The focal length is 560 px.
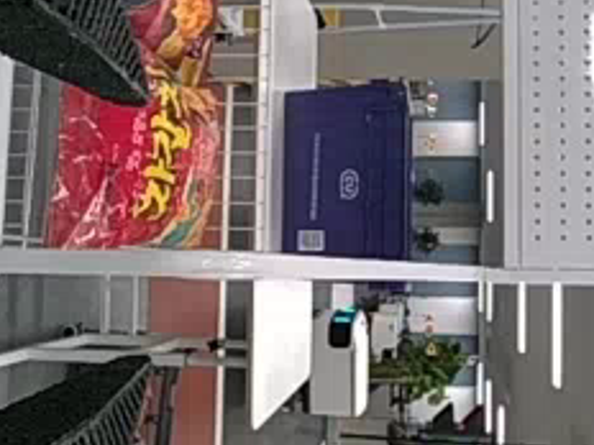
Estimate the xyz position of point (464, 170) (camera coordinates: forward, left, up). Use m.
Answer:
(8.469, -2.632, 0.824)

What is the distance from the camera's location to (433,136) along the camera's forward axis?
805.6cm

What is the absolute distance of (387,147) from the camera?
139.7 cm

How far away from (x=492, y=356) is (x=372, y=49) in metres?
6.522

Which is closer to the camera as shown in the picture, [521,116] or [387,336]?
[521,116]

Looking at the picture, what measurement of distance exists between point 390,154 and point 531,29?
0.655m

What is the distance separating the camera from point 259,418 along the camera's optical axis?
1.340 m

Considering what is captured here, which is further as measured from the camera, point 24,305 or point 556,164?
point 24,305

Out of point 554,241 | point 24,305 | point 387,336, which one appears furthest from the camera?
point 387,336

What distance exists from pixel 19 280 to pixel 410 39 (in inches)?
71.88

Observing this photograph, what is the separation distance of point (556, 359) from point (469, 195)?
3.320 metres

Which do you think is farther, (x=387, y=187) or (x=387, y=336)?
(x=387, y=336)

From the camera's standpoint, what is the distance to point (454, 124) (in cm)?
799.8

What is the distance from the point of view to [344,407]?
2813 millimetres

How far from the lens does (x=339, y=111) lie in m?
1.440

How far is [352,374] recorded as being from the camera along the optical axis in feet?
9.164

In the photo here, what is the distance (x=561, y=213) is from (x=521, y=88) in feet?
0.605

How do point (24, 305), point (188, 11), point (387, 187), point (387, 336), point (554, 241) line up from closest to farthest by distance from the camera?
point (188, 11) → point (554, 241) → point (387, 187) → point (24, 305) → point (387, 336)

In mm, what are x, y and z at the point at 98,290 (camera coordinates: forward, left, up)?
(2111, 710, -247)

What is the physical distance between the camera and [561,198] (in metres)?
0.730

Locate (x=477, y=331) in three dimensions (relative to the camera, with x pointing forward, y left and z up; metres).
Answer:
(8.135, -2.736, -1.647)

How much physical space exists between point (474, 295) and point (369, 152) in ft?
24.125

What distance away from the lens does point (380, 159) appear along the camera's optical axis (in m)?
1.401
